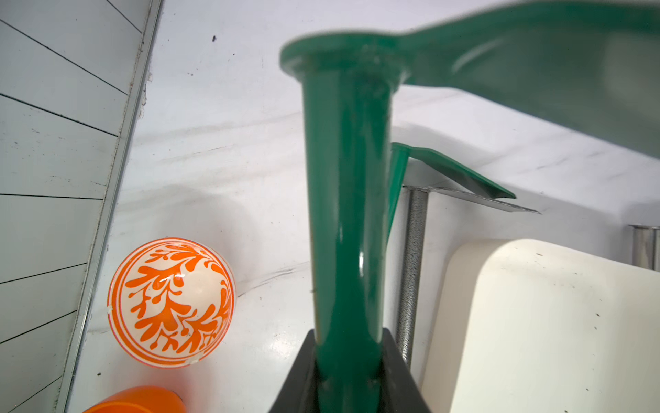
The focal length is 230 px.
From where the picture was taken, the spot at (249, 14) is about 28.1 cm away.
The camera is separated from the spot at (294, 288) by 28.0 cm.
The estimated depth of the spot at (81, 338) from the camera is 26.5 cm.
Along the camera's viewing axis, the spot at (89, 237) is 27.4 cm out.
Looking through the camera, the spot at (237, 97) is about 27.8 cm away.
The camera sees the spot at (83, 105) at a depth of 25.8 cm.
